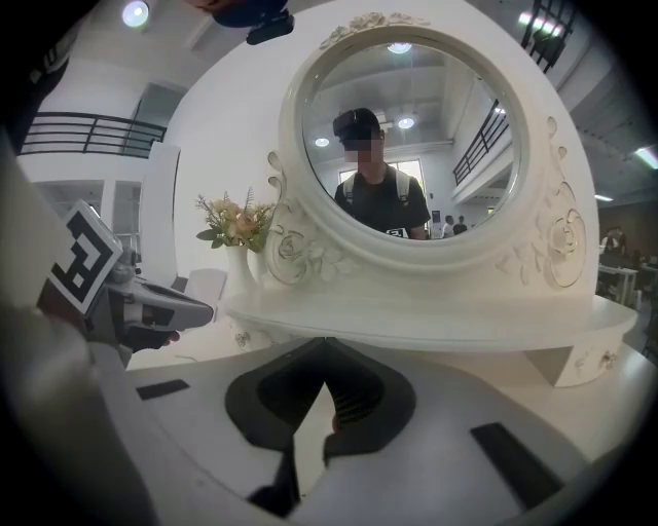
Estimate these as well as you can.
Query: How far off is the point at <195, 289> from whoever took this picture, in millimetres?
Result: 608 mm
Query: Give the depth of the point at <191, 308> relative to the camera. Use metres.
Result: 0.130 m
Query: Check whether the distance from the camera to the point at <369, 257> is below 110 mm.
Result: Nope
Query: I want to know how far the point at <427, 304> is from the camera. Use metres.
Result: 0.213 m
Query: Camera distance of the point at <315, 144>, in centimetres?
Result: 28.1 cm
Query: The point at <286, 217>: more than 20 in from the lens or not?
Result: Nope
